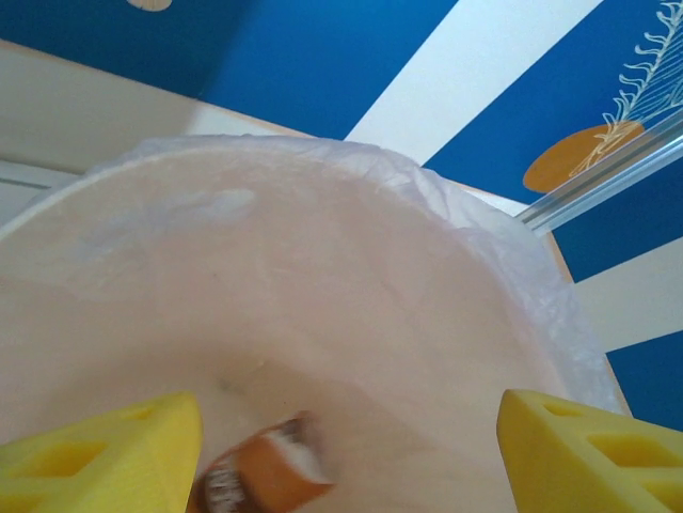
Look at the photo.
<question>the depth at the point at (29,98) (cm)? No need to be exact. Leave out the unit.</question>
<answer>37</answer>
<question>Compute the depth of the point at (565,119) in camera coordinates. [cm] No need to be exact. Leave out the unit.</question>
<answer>51</answer>
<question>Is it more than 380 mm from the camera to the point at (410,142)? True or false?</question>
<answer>True.</answer>
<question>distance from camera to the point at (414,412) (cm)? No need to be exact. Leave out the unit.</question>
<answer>27</answer>
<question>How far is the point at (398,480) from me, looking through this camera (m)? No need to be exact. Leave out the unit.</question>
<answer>0.28</answer>
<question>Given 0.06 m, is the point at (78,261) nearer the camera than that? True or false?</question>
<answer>False.</answer>
